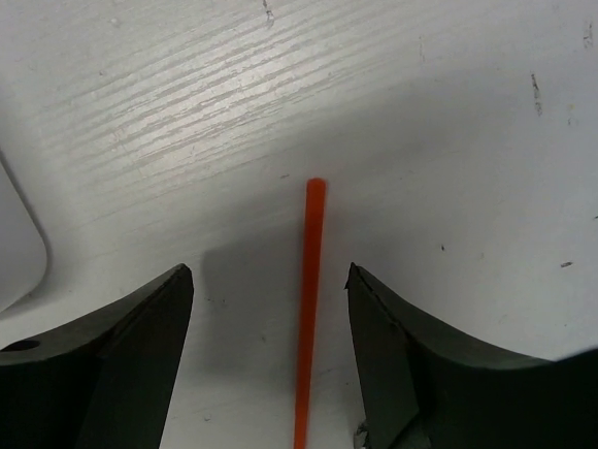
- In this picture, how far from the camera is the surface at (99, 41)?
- Maybe 0.140 m.
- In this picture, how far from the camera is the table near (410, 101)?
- Maybe 0.148 m.
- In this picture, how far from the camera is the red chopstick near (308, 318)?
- Maybe 0.166 m.
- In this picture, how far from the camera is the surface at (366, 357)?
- Maybe 0.117 m.
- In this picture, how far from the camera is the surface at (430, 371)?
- Maybe 0.067 m.
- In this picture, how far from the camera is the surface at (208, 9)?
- Maybe 0.139 m.
